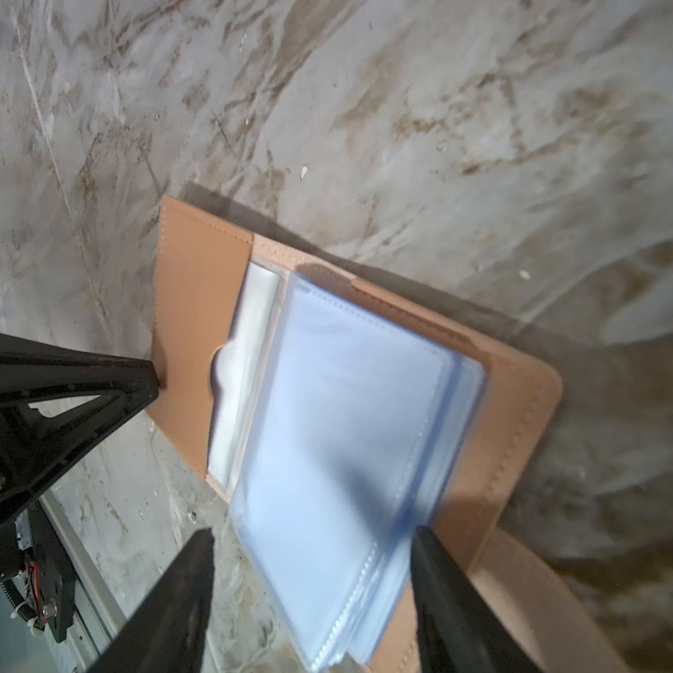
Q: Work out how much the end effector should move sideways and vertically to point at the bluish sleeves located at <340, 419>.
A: 7 millimeters to the right and 17 millimeters up.
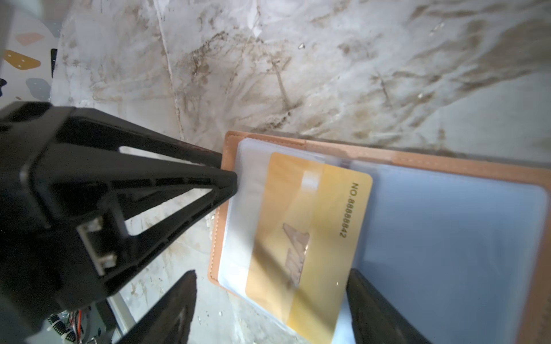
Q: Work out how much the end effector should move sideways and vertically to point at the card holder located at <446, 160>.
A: 75 millimeters to the right and 54 millimeters up.
